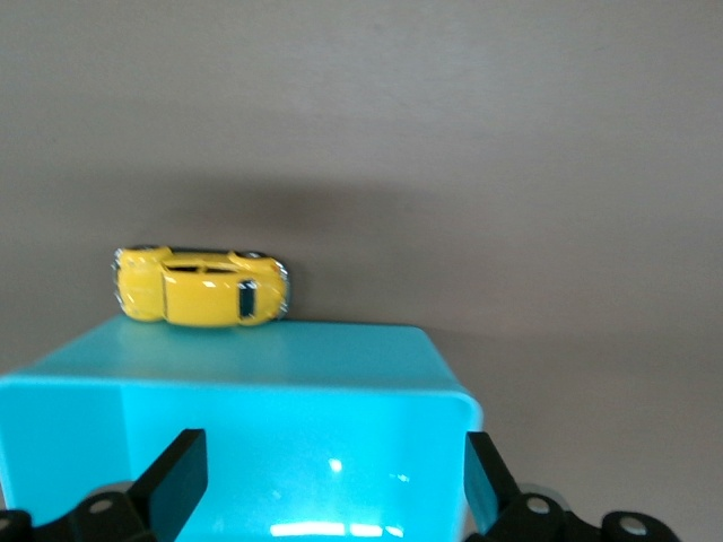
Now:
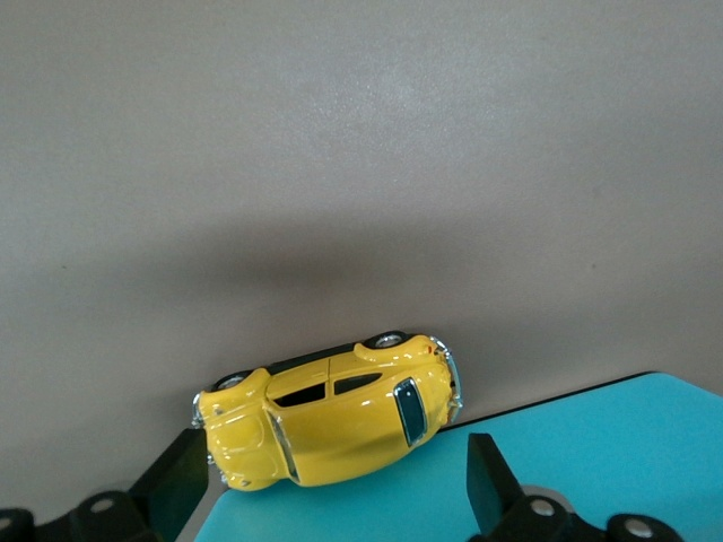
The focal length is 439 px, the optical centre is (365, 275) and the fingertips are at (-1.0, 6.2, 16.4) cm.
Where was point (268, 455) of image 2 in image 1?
[154, 299]
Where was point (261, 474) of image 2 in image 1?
[146, 309]
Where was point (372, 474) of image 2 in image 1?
[213, 329]
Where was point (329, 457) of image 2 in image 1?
[187, 309]
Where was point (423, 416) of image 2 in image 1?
[254, 305]
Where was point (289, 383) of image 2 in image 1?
[180, 260]
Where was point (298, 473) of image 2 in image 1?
[168, 314]
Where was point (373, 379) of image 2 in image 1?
[229, 273]
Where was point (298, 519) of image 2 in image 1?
[159, 339]
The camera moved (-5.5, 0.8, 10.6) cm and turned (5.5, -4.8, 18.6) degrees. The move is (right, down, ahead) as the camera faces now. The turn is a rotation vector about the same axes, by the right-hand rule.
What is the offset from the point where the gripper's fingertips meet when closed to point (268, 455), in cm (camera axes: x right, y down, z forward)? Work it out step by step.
Same point in image 1: (154, 299)
Lens distortion: small
Without the rotation = (154, 299) rotated by (-5.5, 4.8, -18.6) degrees = (219, 399)
Parallax in y = 399 - 455 = -56 px
Pixels from centre = 399 - 275 = 124 px
Depth = (focal length * move down - pixels from centre * move ahead) / parallax = (439 * 0.8 - 124 * 10.6) / (-56) = (351.2 - 1314.4) / (-56) = -963.2 / (-56) = 17.2 cm
Right of the camera = (x - centre x) * depth / focal length = (268 - 365) * 17.2 / 439 = -3.8 cm
Down from the camera = (y - centre y) * depth / focal length = (455 - 275) * 17.2 / 439 = 7.1 cm
Offset = (right, down, depth) - fingertips = (-3.8, 7.1, 17.2) - (-1.0, 6.2, 16.4) = (-2.8, 0.9, 0.8) cm
Is that point where the fingertips would close? maybe
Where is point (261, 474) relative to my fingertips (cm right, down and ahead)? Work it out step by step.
Same point in image 1: (146, 309)
Lens distortion: small
Without the rotation = (146, 309) rotated by (-5.5, 4.8, -18.6) degrees = (214, 411)
Parallax in y = 411 - 474 = -63 px
Pixels from centre = 411 - 275 = 136 px
Depth = (focal length * move down - pixels from centre * move ahead) / parallax = (439 * 0.8 - 136 * 10.6) / (-63) = (351.2 - 1441.6) / (-63) = -1090.4 / (-63) = 17.3 cm
Right of the camera = (x - centre x) * depth / focal length = (261 - 365) * 17.3 / 439 = -4.1 cm
Down from the camera = (y - centre y) * depth / focal length = (474 - 275) * 17.3 / 439 = 7.8 cm
Offset = (right, down, depth) - fingertips = (-4.1, 7.8, 17.3) - (-1.0, 6.2, 16.4) = (-3.1, 1.6, 0.9) cm
Is that point where the fingertips would close? maybe
